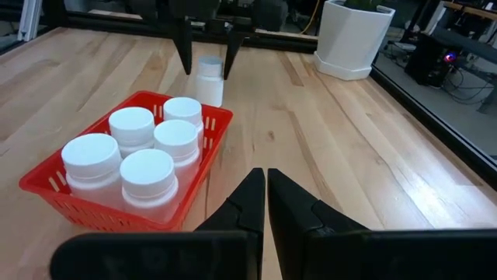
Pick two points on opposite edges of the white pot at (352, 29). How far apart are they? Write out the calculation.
Physical size ≈ 12.6 cm
Edge pixels: (319, 34), (379, 46)
Apparent size = sqrt((379 - 319)^2 + (46 - 34)^2) = 61 px
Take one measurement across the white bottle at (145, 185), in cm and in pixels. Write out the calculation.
Physical size ≈ 3.6 cm
Edge pixels: (123, 188), (177, 183)
Apparent size = sqrt((177 - 123)^2 + (188 - 183)^2) = 54 px
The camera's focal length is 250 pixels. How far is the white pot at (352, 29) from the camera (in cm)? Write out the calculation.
Depth = focal length * physical size / apparent size = 250 * 12.6 / 61 = 51.6 cm
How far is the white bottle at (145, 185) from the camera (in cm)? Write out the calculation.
Depth = focal length * physical size / apparent size = 250 * 3.6 / 54 = 16.7 cm
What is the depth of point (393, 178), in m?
0.31
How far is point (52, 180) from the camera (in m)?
0.18
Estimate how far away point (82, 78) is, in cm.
40.6
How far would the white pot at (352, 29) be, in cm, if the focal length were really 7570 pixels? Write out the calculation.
Depth = focal length * physical size / apparent size = 7570 * 12.6 / 61 = 1563.6 cm
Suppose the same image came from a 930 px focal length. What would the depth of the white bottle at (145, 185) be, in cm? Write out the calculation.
Depth = focal length * physical size / apparent size = 930 * 3.6 / 54 = 62.0 cm
